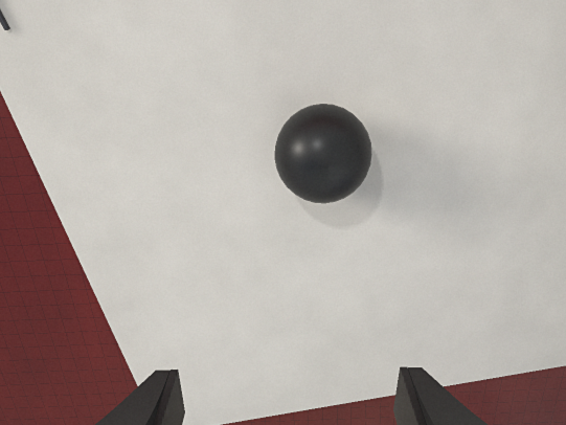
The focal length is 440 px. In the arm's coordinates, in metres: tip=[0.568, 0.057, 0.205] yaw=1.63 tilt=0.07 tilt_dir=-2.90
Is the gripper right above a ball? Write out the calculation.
Ball: at (322, 153)
Where the gripper would land: (292, 194)
Error right in the picture ≈ 0.016 m
Error up in the picture ≈ 0.040 m
Picture right, in the arm's axes = (cos(yaw), sin(yaw)) = (cos(1.63), sin(1.63)) = (-0.059, 0.998)
Picture up, in the arm's axes = (-sin(yaw), cos(yaw)) = (-0.998, -0.059)
Move = error right × picture right + error up × picture up = 0.016 × (-0.059, 0.998) + 0.040 × (-0.998, -0.059) = (-0.041, 0.014) m
Goal = tip + move = (0.568, 0.057) + (-0.041, 0.014) = (0.527, 0.071) m
Length of the move = √((-0.041)² + 0.014²) = 0.043 m
Lined up (within 0.02 m)? 0.043 ≥ 0.02, so no
